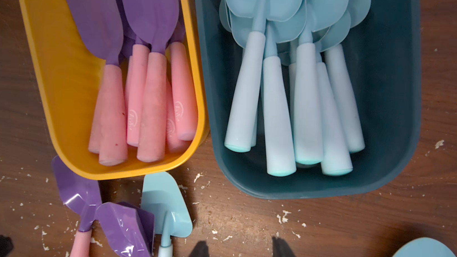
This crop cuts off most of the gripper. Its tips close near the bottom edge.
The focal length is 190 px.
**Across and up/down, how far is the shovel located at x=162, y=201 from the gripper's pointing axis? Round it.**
left 9 centimeters, down 9 centimeters

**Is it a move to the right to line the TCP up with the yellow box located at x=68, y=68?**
no

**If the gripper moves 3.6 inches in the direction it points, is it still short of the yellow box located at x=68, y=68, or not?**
yes

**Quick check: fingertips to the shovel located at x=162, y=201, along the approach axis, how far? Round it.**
approx. 13 centimeters

